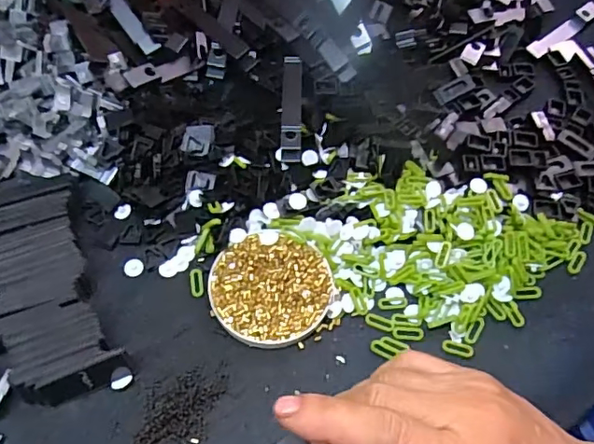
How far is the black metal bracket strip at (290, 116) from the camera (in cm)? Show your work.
Edge pixels: (292, 56), (290, 163)
Real size ≈ 7.9 cm
Size in the image = √((292 - 290)² + (163 - 56)²) = 107 px
Focal length ≈ 530 px
Depth = focal length · real size / size in the image = 530 · 7.9 / 107 = 39.1 cm
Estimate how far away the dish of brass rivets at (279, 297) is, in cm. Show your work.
Edge pixels: (206, 290), (335, 290)
Real size ≈ 8.1 cm
Size in the image = 335 - 206 = 129 px
Depth = focal length · real size / size in the image = 530 · 8.1 / 129 = 33.3 cm
